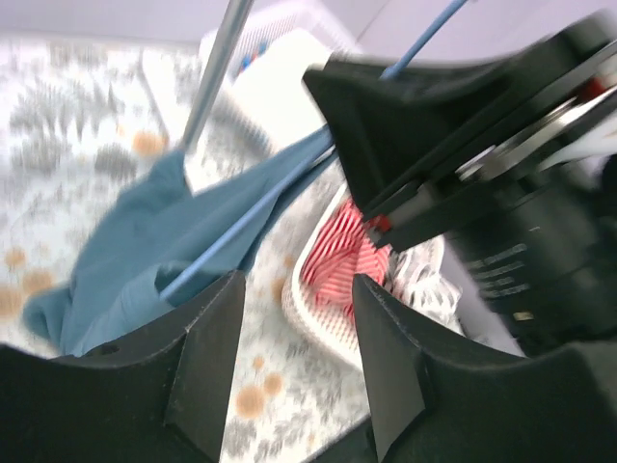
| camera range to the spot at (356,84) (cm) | 16.5 |
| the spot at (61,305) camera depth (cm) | 41.3 |
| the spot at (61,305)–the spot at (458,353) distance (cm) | 45.5 |
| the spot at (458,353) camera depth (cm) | 7.1 |
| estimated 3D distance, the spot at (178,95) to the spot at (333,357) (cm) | 50.9 |
